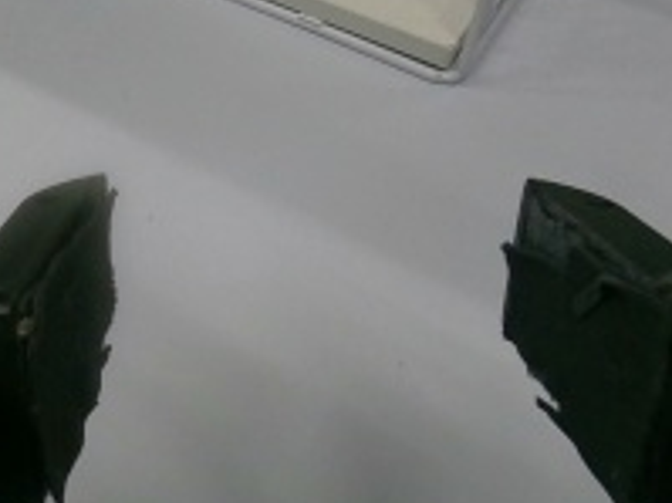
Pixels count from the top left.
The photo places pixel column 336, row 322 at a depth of 21cm.
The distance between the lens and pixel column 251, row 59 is 26cm.
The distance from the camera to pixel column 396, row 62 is 27cm.
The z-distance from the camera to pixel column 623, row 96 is 27cm.
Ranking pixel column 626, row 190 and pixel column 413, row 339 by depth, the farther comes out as pixel column 626, row 190.
